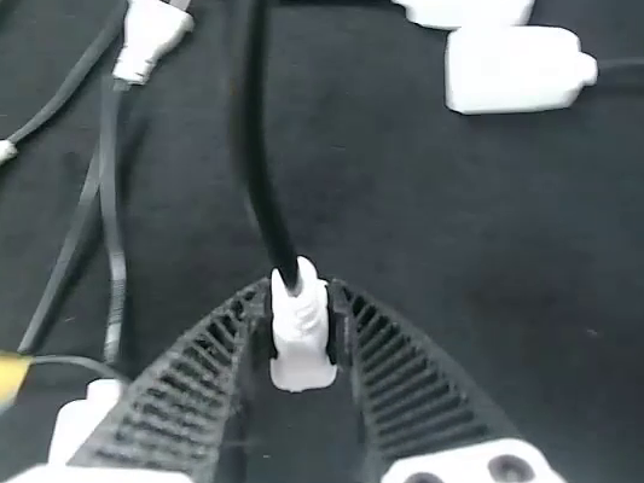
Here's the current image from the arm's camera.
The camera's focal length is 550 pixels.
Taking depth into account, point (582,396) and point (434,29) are 16.5 cm apart.
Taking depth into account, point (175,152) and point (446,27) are 13.3 cm apart.
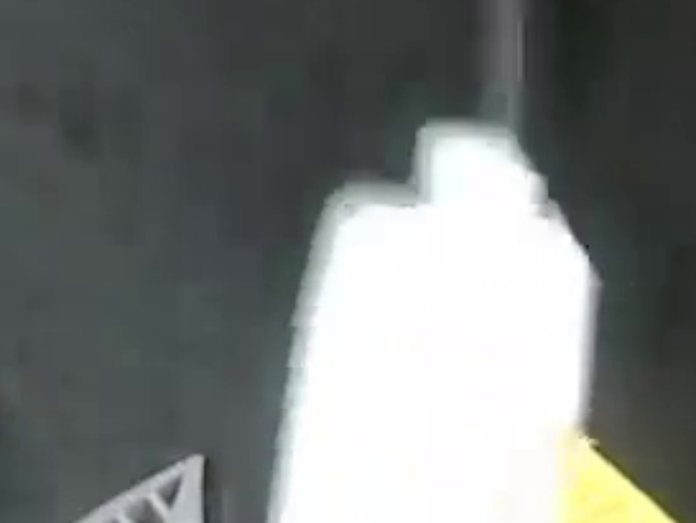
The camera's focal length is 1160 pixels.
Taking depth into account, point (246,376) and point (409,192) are 2.9 cm apart.
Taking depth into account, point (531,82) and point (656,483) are 4.9 cm apart.
